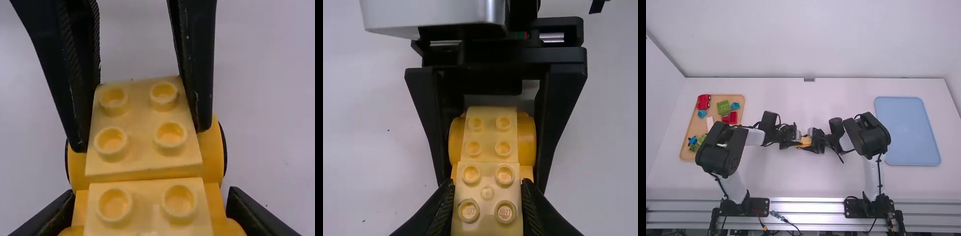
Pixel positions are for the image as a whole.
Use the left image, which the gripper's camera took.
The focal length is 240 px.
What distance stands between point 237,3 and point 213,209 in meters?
0.227

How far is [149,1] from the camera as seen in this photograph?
0.246 meters

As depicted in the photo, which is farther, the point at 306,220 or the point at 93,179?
the point at 306,220

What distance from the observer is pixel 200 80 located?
0.205 ft

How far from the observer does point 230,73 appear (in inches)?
6.42

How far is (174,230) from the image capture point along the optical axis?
5.2 centimetres

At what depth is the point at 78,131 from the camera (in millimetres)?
65

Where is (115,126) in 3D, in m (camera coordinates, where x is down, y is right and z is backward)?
(0.003, -0.012, -0.067)

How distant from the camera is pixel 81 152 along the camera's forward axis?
0.220 feet

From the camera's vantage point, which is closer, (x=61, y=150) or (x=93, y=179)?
(x=93, y=179)

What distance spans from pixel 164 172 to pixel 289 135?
9.5cm

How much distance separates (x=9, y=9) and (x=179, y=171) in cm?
27.4

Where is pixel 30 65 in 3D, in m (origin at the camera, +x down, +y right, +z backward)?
(-0.040, -0.096, -0.175)

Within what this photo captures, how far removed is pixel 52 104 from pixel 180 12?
0.372ft

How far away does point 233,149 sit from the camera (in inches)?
4.78

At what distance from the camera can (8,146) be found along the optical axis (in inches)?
4.92

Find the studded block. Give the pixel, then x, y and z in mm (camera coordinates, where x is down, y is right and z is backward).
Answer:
(142, 127), at (3, -4, -69)

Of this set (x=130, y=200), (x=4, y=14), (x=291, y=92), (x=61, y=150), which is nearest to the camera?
(x=130, y=200)
